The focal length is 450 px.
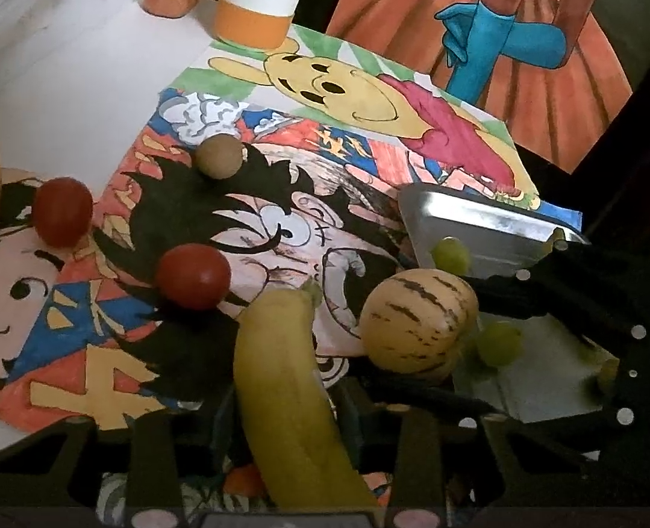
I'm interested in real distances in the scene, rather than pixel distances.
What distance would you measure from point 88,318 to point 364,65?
0.433 m

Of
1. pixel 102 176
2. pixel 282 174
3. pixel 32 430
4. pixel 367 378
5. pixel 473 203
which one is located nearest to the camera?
pixel 32 430

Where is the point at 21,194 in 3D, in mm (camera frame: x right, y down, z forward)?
(-159, -39, 196)

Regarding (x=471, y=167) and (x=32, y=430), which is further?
(x=471, y=167)

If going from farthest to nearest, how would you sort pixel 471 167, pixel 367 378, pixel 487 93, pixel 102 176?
pixel 487 93
pixel 471 167
pixel 102 176
pixel 367 378

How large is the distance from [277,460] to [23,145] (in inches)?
9.09

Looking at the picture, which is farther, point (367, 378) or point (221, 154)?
point (221, 154)

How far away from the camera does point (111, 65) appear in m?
0.312

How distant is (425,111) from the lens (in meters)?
0.472

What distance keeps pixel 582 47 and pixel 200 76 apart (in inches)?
28.63

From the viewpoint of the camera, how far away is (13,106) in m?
0.237

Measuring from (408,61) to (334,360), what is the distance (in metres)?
0.691

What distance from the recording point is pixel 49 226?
17.2 centimetres

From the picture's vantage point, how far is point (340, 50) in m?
0.494

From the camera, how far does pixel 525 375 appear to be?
0.246 metres

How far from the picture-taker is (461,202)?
326 millimetres

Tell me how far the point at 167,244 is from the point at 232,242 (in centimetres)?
3.5

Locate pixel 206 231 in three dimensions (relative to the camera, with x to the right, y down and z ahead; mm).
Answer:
(-62, -17, 230)

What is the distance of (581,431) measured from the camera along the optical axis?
13.6cm

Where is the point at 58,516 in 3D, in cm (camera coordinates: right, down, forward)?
(-4.0, 3.9, 5.1)

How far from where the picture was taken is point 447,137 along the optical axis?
1.420ft

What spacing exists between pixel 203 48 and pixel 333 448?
395 mm
